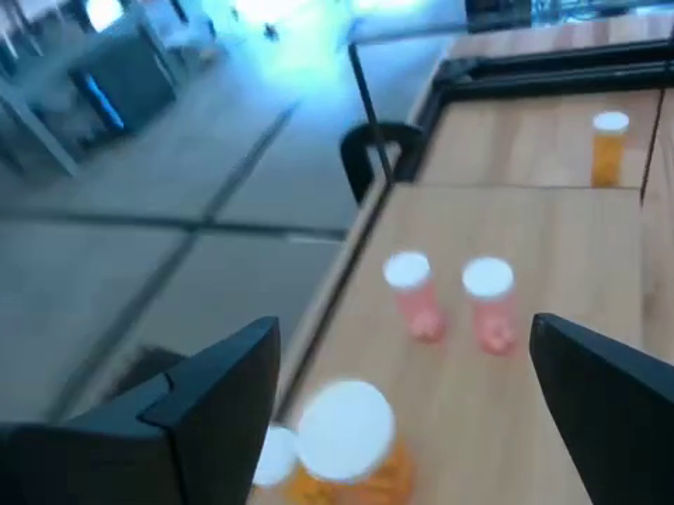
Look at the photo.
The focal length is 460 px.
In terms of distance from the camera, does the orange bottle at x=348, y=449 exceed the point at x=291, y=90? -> nope
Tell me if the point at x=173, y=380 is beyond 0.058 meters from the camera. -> yep
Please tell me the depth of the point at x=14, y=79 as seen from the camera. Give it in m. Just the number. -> 2.78
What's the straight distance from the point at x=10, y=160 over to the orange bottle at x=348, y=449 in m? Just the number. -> 3.95
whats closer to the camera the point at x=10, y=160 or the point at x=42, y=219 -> point at x=42, y=219
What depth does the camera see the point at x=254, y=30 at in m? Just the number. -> 3.90
